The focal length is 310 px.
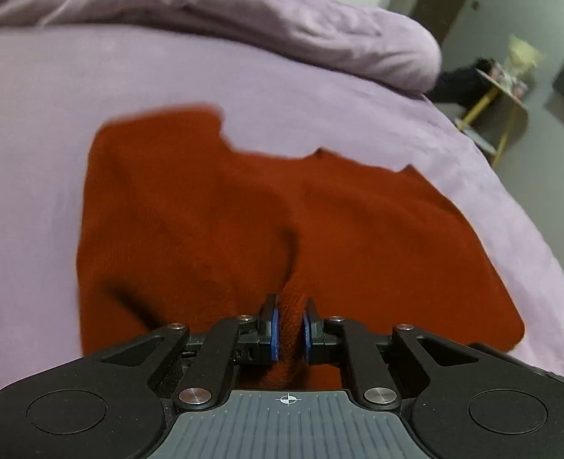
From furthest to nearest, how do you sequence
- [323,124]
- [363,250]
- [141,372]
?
[323,124] > [363,250] > [141,372]

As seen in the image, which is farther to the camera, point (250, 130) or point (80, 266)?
point (250, 130)

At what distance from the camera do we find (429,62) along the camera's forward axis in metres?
0.704

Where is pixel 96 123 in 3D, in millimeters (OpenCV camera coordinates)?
(-184, -104, 260)

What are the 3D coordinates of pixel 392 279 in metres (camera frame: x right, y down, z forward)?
(0.081, 0.037, 0.219)

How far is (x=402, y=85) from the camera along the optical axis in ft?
2.444

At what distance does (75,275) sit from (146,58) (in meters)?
0.396

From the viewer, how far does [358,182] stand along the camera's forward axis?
305mm

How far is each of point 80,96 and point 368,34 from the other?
71.2cm

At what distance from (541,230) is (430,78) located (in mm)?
1510

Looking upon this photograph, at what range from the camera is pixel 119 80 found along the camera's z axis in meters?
0.331

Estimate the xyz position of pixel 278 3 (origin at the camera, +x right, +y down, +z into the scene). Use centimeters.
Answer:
(-1.1, -49.0, 55.5)

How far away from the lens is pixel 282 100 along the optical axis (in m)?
0.424

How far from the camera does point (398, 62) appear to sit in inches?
27.11

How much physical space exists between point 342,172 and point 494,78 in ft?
6.424

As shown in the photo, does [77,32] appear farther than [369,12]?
No

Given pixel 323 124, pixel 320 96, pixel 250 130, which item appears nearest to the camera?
pixel 250 130

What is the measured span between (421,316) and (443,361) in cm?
14.3

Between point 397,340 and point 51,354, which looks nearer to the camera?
point 397,340

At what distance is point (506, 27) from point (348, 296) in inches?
111.14

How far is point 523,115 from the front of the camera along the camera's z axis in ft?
5.230

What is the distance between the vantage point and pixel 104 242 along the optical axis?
13.7 cm

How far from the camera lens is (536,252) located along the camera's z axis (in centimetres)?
39.6
